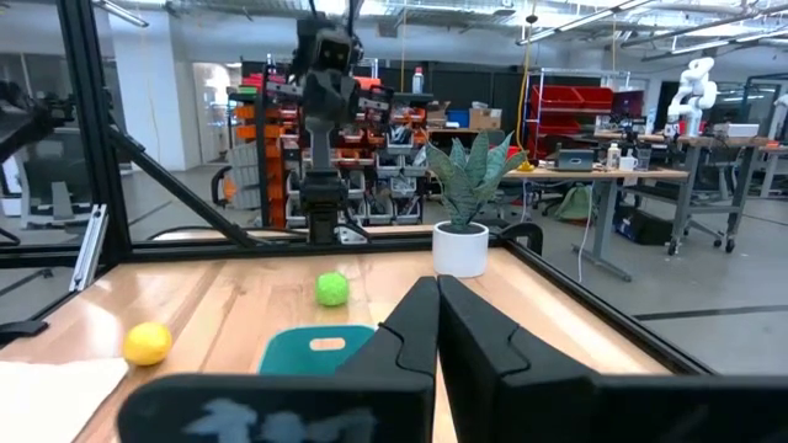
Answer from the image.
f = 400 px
Suppose the lemon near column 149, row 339 was the goal and the gripper had been traveling to the right as the camera sees it. Has it stopped short or overshot? Answer in JSON.
=> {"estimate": "overshot"}
Which way should the gripper move sideways to bump into the lemon, left or right, from the camera's view? Answer in JSON.
=> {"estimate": "left"}
